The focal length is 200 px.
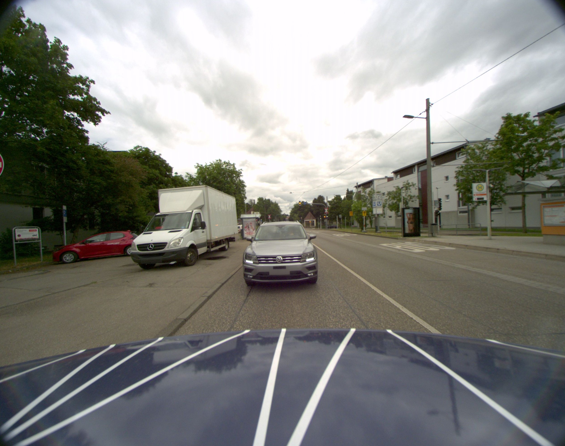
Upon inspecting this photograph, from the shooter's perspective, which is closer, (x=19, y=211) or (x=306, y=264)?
(x=306, y=264)

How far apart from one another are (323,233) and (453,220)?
705 inches

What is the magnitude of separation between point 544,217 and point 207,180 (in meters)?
46.3

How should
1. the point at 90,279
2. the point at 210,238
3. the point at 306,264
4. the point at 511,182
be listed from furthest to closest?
the point at 511,182, the point at 210,238, the point at 90,279, the point at 306,264

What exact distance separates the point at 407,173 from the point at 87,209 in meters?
42.7

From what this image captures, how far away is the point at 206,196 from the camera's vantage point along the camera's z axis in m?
9.41

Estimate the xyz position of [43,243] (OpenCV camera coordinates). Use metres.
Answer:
(-18.81, 1.60, 16.28)

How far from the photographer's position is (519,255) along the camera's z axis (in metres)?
7.62

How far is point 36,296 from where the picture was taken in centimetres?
540

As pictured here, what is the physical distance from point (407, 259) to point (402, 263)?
906mm

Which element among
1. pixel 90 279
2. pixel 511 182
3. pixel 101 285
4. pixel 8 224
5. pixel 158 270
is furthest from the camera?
pixel 511 182

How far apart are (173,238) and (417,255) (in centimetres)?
1058

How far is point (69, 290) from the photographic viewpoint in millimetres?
5832

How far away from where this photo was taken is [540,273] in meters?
5.85

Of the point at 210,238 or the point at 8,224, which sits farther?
the point at 8,224

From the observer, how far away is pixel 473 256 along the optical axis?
862cm

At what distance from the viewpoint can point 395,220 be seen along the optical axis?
133 feet

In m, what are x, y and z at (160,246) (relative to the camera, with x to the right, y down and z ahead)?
(-4.15, 0.82, 7.01)

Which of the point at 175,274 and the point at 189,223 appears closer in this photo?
the point at 175,274

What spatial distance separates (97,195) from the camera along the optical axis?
13.7 meters

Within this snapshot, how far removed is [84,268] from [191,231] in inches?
221

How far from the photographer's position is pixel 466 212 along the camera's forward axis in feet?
98.9

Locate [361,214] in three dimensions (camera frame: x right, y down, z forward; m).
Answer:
(10.08, -1.11, 26.14)
